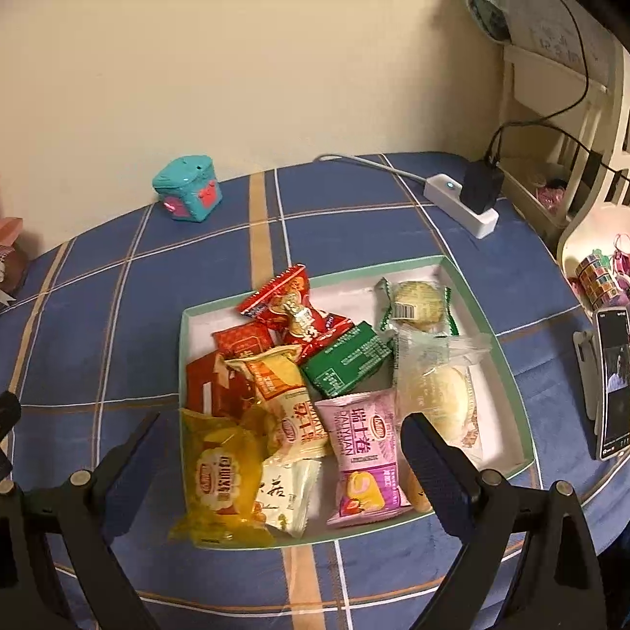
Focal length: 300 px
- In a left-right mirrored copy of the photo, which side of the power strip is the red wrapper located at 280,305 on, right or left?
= right
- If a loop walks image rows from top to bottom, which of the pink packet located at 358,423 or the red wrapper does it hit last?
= the pink packet
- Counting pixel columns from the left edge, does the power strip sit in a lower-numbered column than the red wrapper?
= no
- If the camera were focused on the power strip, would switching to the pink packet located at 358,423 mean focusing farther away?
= no
